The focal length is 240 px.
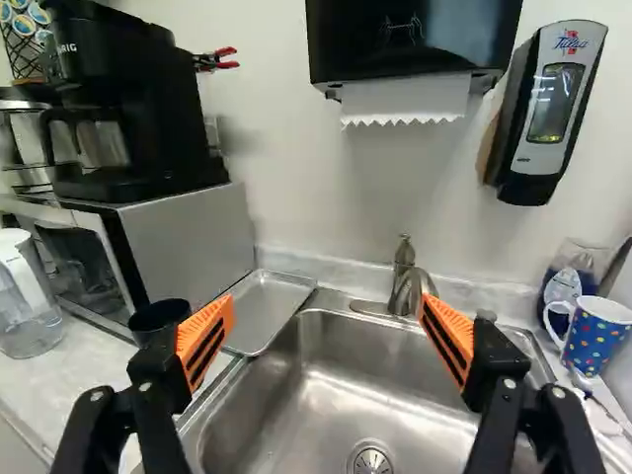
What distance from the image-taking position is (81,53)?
36.7cm

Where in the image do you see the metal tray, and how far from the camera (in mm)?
(266, 312), 654 mm

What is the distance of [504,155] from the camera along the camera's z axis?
45.6 cm

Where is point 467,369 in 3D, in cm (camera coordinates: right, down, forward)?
(7.2, 6.2, 12.0)

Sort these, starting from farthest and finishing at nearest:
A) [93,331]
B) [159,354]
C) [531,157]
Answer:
[93,331] → [531,157] → [159,354]

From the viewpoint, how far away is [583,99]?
379 millimetres

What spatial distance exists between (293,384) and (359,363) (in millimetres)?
190

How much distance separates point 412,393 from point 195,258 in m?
0.651

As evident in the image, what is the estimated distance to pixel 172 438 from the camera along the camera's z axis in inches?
3.38

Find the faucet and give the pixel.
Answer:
[408, 285]

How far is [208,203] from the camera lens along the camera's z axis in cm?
59.3

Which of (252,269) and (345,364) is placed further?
(252,269)

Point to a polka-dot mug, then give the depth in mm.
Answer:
(592,330), 425 mm

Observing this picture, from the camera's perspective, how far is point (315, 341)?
686mm

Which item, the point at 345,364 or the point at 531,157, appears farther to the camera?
the point at 345,364

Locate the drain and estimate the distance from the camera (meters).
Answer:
[369, 462], 0.527 meters

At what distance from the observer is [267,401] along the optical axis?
1.815 feet

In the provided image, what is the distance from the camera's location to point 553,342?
0.542 meters

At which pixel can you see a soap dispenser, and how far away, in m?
(552, 109), 0.395 m

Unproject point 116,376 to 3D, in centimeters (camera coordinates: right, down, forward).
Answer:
(-42.3, 26.0, 47.2)

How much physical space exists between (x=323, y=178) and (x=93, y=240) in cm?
53.2

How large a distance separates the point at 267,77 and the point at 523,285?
0.863 meters

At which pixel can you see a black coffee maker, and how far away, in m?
(129, 109), 0.480 m
